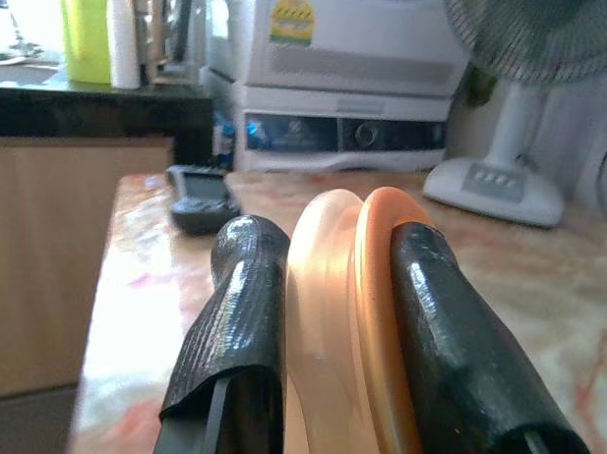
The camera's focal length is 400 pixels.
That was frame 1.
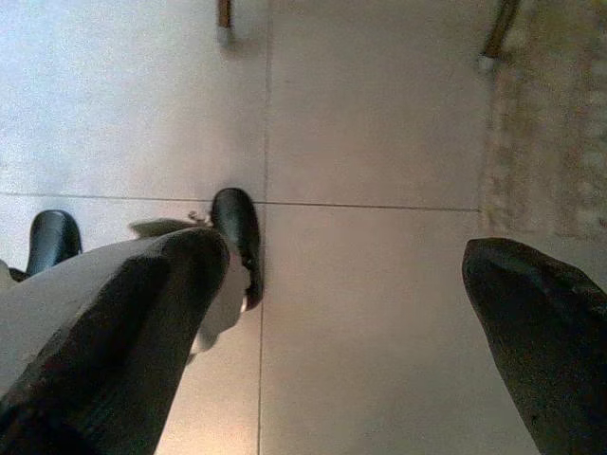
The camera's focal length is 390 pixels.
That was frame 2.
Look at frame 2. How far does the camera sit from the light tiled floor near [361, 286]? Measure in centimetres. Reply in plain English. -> That's 63.5 centimetres.
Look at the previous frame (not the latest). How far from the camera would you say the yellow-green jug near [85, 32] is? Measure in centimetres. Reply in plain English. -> I'd estimate 84.8 centimetres.
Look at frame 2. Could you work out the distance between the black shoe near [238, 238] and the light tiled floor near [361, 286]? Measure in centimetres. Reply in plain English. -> Roughly 21.7 centimetres.
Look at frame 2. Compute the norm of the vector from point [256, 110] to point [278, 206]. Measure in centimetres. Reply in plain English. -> Straight line: 15.7 centimetres.
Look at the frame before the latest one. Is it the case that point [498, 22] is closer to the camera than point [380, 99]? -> yes
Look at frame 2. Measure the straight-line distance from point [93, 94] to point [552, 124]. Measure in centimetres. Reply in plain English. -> Around 74.7 centimetres.
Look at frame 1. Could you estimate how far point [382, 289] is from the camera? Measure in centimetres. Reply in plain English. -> About 7.3 centimetres from the camera.
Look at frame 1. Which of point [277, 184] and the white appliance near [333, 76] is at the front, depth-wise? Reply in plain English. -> Point [277, 184], I think.
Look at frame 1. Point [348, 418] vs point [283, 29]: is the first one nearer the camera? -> yes
